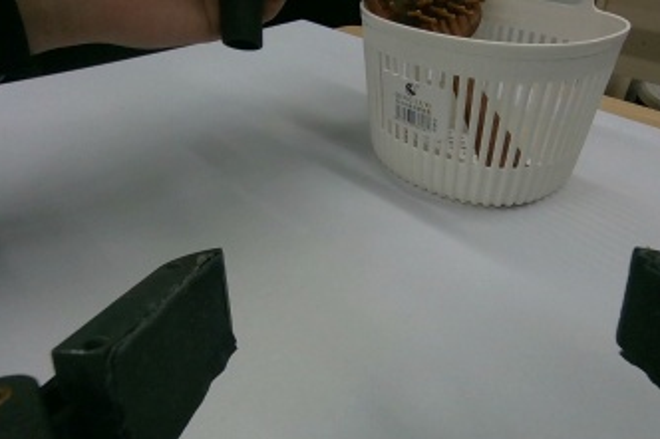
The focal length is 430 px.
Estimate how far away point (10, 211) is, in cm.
26.8
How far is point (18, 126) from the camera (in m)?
0.36
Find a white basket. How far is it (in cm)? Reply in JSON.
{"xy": [482, 100], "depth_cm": 22.9}
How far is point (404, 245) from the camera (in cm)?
24.9
